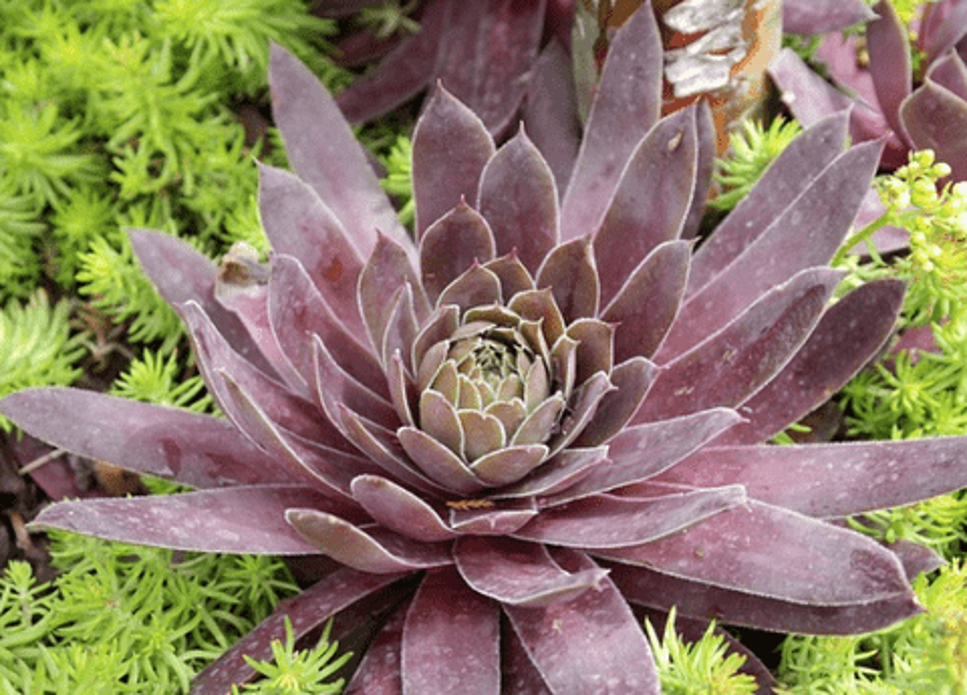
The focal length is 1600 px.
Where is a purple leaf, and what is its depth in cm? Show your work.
Pixel: (196, 518)
Edge pixels: (35, 522), (349, 510)
Size in pixels = sqrt((349 - 35)^2 + (522 - 510)^2) = 314 px
Actual size ≈ 5.5 cm
Distance from the camera = focal length * actual size / size in pixels = 1600 * 5.5 / 314 = 28.0 cm
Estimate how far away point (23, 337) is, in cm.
33.7
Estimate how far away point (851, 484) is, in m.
0.289
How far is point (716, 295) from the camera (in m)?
0.314
